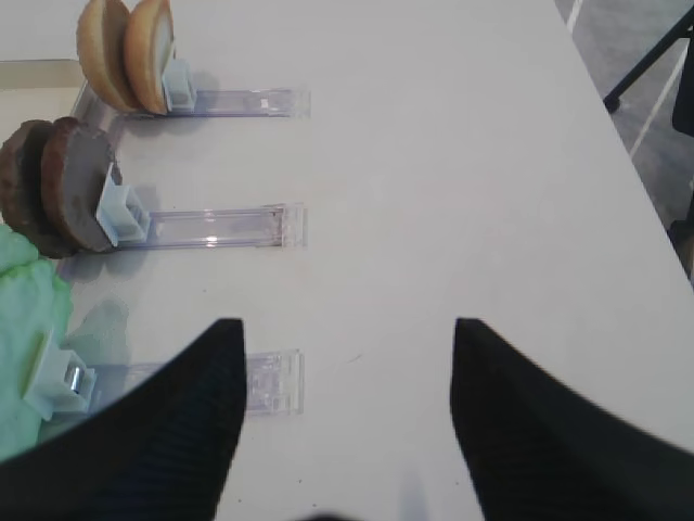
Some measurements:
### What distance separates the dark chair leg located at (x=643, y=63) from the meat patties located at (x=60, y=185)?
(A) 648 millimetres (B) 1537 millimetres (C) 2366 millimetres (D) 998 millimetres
B

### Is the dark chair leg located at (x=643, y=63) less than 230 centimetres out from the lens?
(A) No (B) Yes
B

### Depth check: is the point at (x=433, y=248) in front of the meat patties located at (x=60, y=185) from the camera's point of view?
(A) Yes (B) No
B

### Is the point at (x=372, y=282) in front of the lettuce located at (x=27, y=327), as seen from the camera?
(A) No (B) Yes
A

